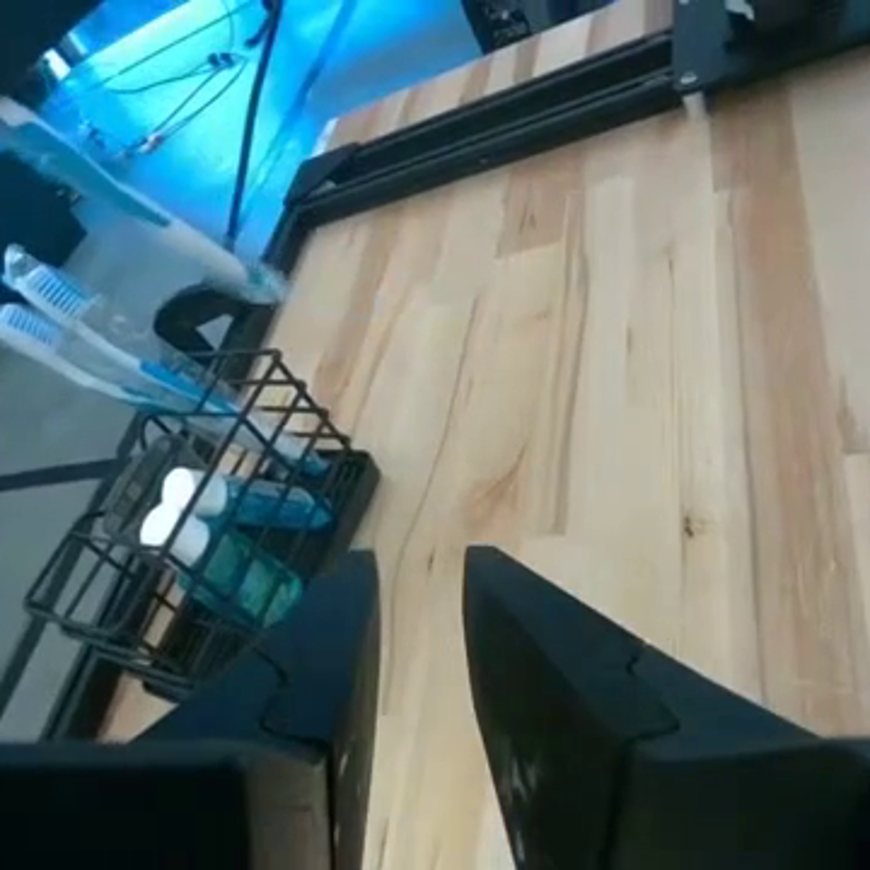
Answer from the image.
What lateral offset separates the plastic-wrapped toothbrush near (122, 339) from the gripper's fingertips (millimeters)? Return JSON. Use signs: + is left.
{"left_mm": 118}
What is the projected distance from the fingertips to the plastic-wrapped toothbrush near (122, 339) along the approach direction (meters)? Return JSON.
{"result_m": 0.256}
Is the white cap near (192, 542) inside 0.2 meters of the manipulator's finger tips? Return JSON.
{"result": false}
